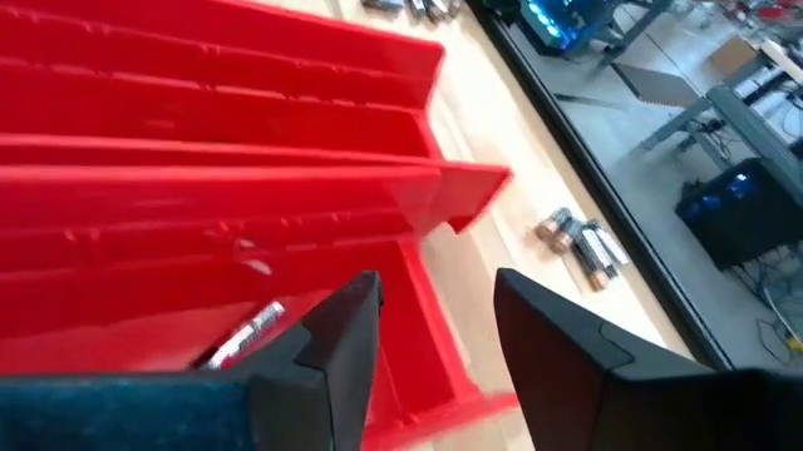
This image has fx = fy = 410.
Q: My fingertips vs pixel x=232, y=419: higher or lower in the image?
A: higher
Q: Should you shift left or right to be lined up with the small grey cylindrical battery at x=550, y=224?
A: right
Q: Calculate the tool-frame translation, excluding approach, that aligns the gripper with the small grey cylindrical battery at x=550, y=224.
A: right: 0.122 m; down: 0.074 m
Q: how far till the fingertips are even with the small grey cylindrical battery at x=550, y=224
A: 0.244 m
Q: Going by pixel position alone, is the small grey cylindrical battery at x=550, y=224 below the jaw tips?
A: no
